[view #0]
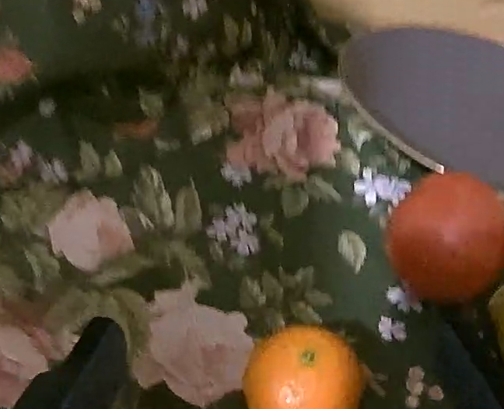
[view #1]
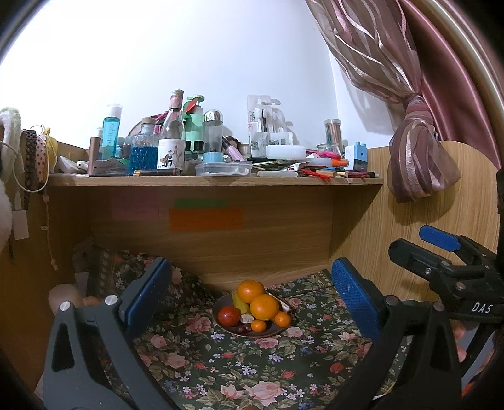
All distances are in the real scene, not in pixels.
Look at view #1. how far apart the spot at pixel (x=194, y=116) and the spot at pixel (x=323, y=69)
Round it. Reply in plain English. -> Somewhere around 55cm.
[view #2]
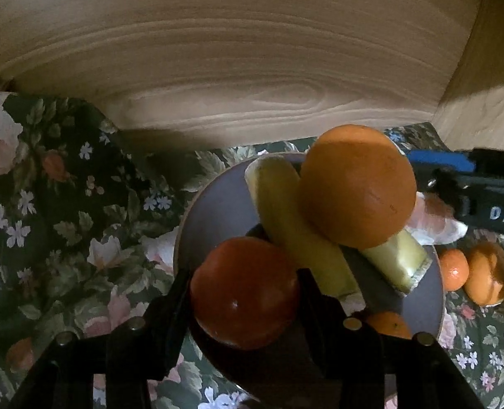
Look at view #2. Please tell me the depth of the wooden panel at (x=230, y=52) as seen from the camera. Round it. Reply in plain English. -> The camera is 17cm from the wooden panel at (x=230, y=52).
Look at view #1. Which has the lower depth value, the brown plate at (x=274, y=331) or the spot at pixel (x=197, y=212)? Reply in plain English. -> The brown plate at (x=274, y=331), by the look of it.
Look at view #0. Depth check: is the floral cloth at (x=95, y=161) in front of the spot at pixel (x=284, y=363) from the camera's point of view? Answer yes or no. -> No
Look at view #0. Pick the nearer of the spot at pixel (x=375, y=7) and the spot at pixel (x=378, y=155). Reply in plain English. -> The spot at pixel (x=378, y=155) is closer to the camera.
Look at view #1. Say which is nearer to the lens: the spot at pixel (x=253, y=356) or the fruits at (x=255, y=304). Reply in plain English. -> The spot at pixel (x=253, y=356) is in front.
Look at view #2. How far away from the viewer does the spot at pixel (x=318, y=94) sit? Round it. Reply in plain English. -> I'd say 24cm.
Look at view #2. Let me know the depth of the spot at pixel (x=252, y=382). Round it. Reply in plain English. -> The depth is 10cm.
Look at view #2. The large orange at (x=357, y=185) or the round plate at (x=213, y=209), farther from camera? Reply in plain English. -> The round plate sits farther back.
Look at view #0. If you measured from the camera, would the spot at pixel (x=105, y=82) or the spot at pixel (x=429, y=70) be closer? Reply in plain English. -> The spot at pixel (x=105, y=82), by the look of it.
